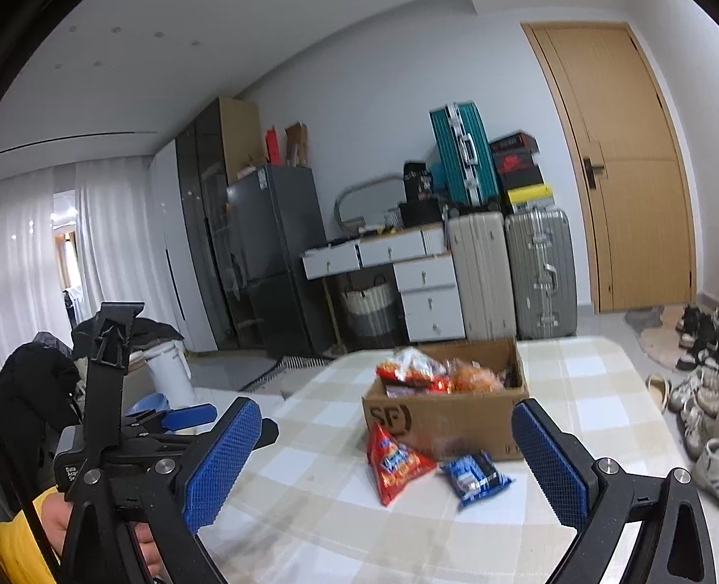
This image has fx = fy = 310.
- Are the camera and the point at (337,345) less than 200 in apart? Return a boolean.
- True
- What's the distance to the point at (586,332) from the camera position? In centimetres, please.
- 172.7 cm.
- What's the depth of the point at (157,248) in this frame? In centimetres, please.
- 329.9 cm.
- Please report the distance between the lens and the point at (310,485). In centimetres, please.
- 35.7 cm.
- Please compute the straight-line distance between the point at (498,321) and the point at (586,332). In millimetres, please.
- 736 mm.
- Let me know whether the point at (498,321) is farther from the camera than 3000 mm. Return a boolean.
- False
